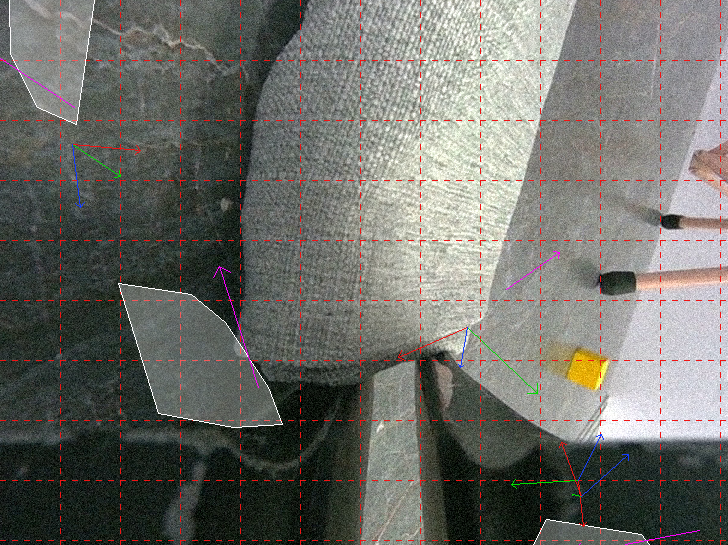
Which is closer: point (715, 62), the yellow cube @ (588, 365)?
The yellow cube @ (588, 365) is nearer.

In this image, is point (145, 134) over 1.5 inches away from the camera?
yes

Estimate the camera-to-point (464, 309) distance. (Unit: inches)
The depth is 5.2 inches.

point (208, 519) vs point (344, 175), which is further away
Point (344, 175) is farther.

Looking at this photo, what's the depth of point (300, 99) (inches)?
Somewhere near 3.5 inches.

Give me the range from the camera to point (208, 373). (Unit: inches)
4.3 inches, roughly.

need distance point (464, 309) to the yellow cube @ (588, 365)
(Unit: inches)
Roughly 13.5 inches in a straight line.

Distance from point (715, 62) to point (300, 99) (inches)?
That's roughly 27.0 inches.

